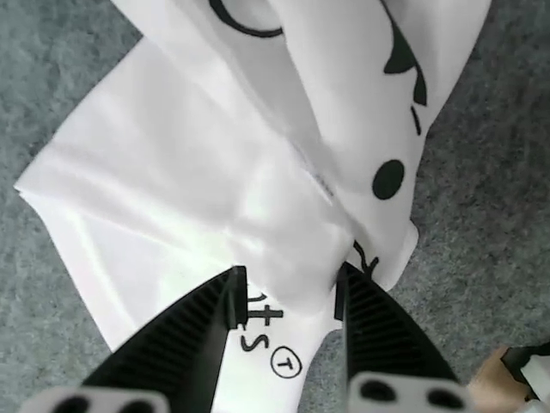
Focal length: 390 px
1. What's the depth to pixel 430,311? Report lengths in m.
Close to 0.166 m.
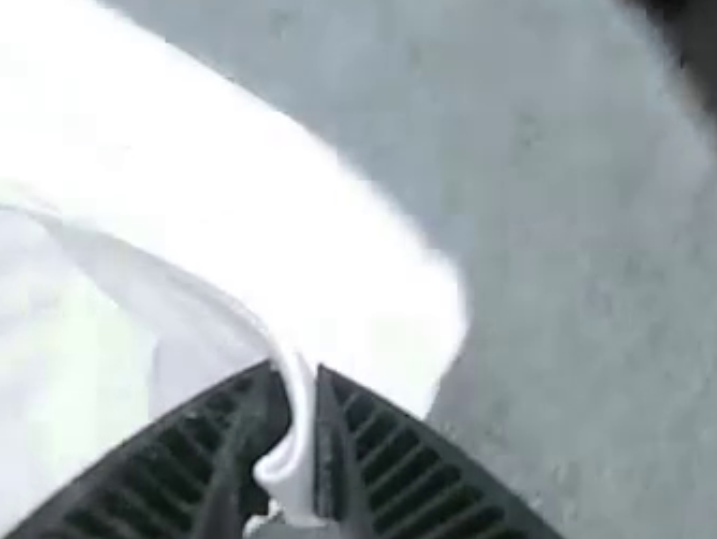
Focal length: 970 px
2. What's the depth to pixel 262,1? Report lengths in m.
Close to 0.305 m.
